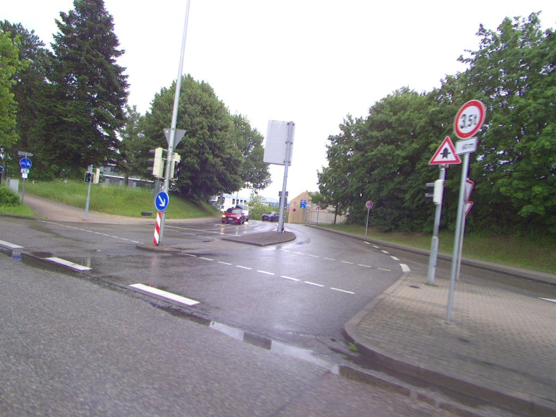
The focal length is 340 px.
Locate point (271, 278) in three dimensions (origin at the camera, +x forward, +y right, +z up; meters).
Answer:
(8.20, -0.15, -1.62)

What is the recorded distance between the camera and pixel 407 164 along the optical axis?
29.5 meters

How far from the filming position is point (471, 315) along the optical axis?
21.7 ft

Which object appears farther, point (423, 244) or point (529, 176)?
point (423, 244)

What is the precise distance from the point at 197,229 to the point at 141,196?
35.8 feet

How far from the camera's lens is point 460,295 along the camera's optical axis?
339 inches

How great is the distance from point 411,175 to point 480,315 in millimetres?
27962

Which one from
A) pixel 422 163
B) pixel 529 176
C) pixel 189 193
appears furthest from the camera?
pixel 189 193

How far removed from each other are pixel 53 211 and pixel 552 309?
24.0 m

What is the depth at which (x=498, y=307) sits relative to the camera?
7760mm

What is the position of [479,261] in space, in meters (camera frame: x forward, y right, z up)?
(19.68, 11.15, -2.85)

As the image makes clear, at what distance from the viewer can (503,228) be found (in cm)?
2542

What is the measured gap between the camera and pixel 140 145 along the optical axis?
37.1m

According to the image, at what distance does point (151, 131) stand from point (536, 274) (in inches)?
1300

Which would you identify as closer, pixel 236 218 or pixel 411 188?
pixel 411 188

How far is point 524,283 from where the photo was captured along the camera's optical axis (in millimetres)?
13238

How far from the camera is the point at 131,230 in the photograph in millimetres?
17132

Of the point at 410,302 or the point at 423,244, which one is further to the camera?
the point at 423,244

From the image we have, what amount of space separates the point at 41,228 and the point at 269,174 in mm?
52382

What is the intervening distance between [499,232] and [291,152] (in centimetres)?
1553

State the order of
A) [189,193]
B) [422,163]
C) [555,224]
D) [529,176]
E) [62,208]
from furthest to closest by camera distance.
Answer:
1. [189,193]
2. [422,163]
3. [62,208]
4. [555,224]
5. [529,176]

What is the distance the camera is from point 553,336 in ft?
19.2

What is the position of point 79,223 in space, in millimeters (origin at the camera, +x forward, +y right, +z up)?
(18550, -11131, -794)
